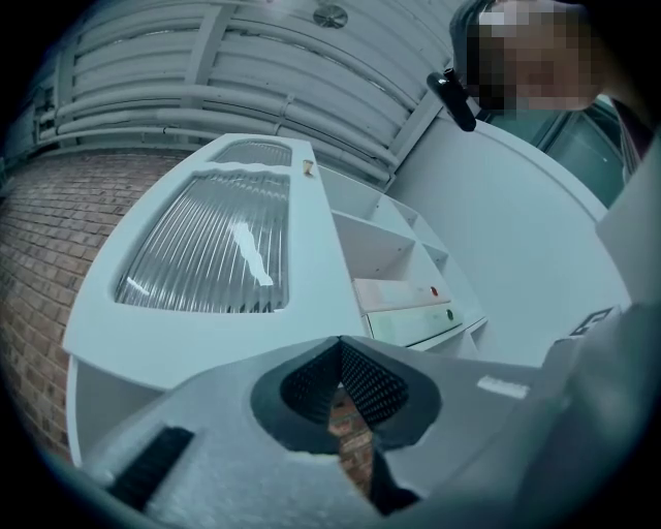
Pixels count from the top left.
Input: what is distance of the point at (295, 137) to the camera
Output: 85.7 cm.
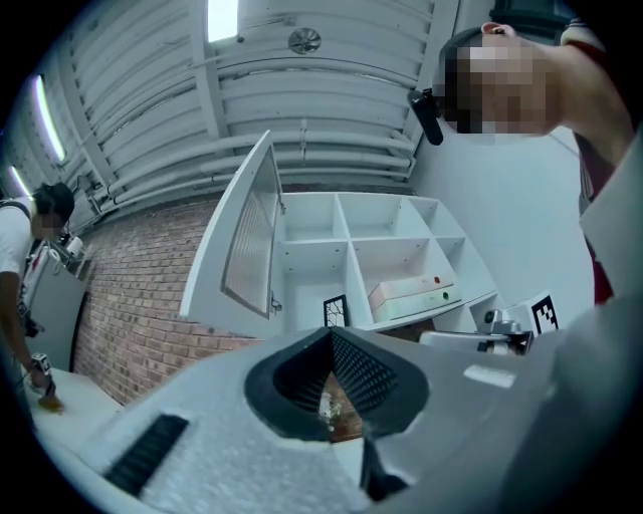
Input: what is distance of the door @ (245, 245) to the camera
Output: 26.6 cm.
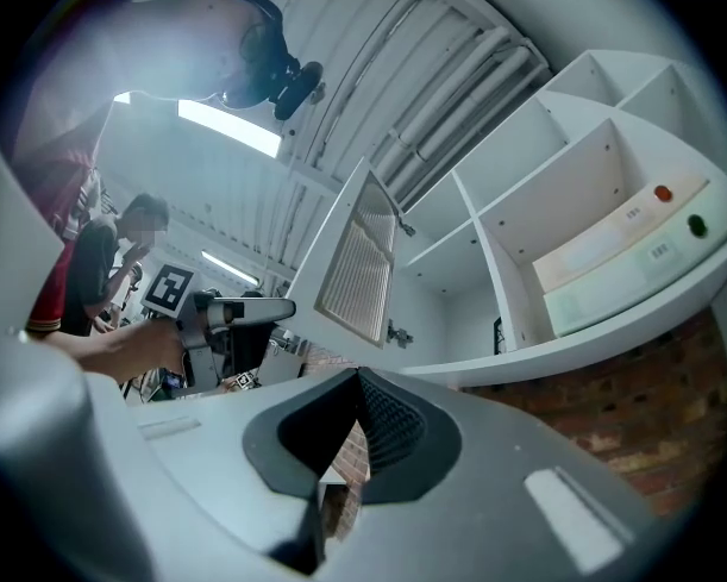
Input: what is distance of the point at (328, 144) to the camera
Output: 127.9 cm.
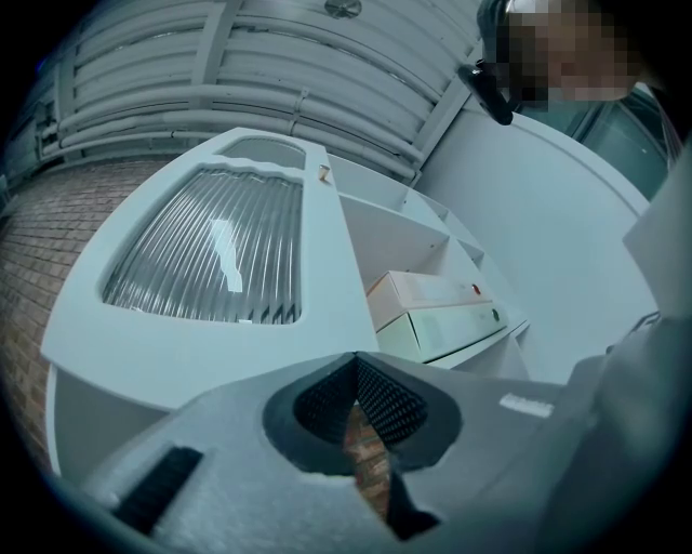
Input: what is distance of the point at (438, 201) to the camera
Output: 117.0 cm.
